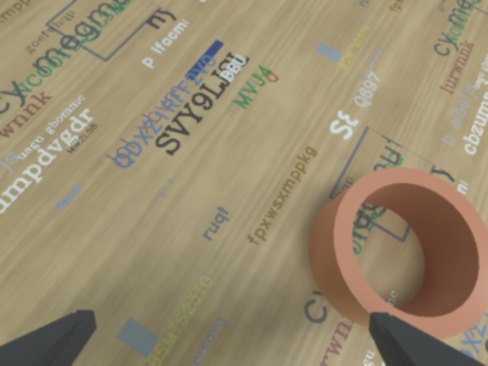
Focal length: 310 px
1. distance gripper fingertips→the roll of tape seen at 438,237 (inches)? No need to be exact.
Estimated at 6 in.
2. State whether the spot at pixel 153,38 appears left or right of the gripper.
Left, judging by the image.
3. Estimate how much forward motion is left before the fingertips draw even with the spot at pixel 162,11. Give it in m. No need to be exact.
That'd be 0.20 m.
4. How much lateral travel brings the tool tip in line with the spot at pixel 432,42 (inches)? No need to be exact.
7 in to the right, roughly.
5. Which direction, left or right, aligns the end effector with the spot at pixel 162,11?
Left, no doubt.
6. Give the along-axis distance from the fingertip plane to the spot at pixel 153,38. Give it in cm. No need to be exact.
18 cm.
